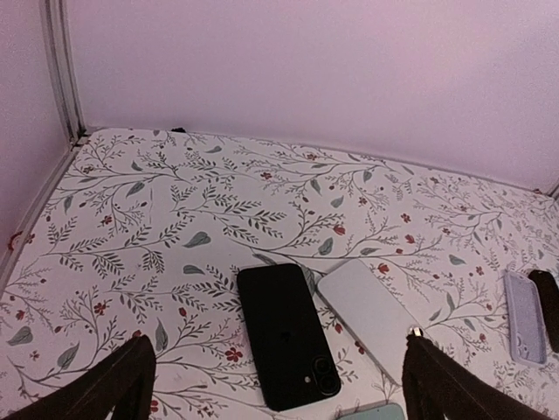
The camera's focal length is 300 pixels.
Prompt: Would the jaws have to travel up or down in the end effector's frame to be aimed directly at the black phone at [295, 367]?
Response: down

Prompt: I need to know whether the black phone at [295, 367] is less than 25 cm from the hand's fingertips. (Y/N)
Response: Y

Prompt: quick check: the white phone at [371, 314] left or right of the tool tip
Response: right

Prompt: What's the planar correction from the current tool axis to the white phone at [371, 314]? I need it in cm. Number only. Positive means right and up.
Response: [9.8, -13.9]

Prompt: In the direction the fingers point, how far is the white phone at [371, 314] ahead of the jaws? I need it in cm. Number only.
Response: 15.0

